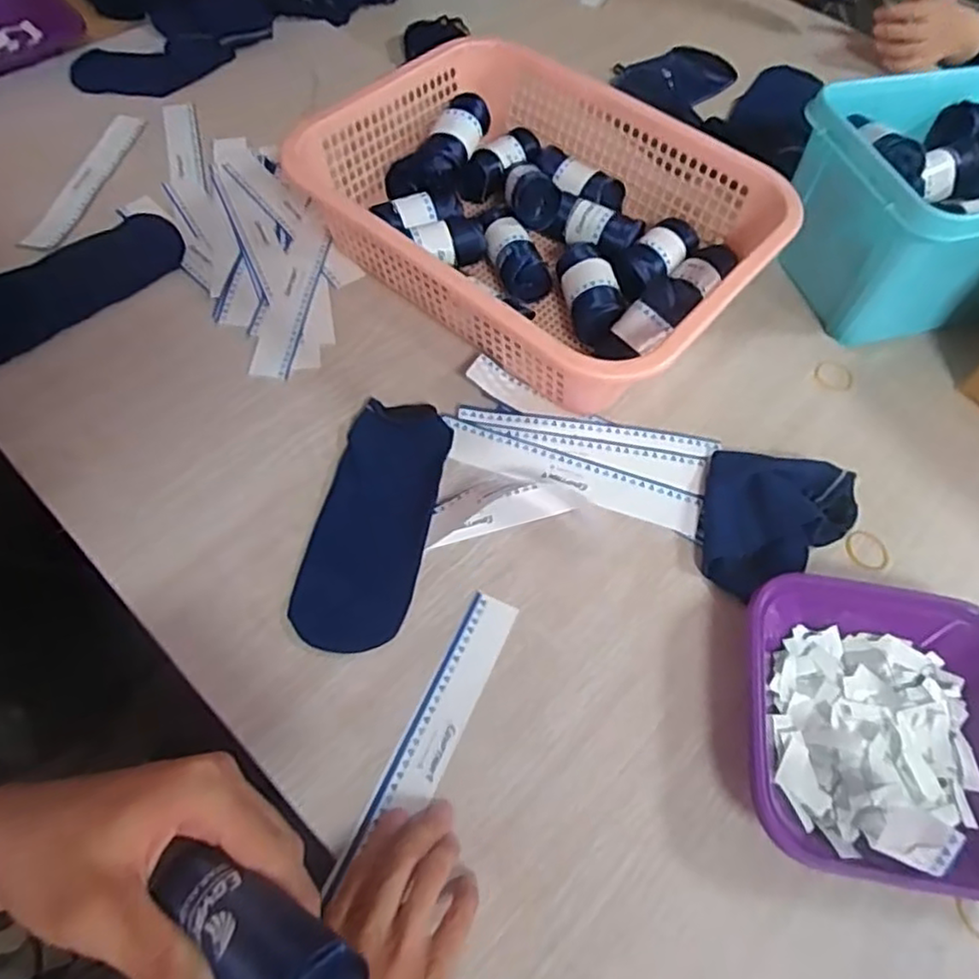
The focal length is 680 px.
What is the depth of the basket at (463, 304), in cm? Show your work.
Opposite edges: (367, 85), (709, 328)
Actual size ≈ 38.4 cm
Apparent size = √((709 - 367)² + (328 - 85)²) = 420 px
Depth = focal length × actual size / apparent size = 680 × 38.4 / 420 = 62.2 cm
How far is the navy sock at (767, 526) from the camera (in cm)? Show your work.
Opposite edges: (698, 520), (856, 520)
Actual size ≈ 12.1 cm
Apparent size = 856 - 698 = 158 px
Depth = focal length × actual size / apparent size = 680 × 12.1 / 158 = 52.1 cm
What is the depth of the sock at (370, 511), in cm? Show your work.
Opposite edges: (415, 405), (332, 653)
Actual size ≈ 19.9 cm
Apparent size = √((415 - 332)² + (653 - 405)²) = 262 px
Depth = focal length × actual size / apparent size = 680 × 19.9 / 262 = 51.6 cm
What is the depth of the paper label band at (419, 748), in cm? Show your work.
Opposite edges: (485, 594), (329, 899)
Actual size ≈ 22.6 cm
Apparent size = √((485 - 329)² + (899 - 594)²) = 343 px
Depth = focal length × actual size / apparent size = 680 × 22.6 / 343 = 44.8 cm
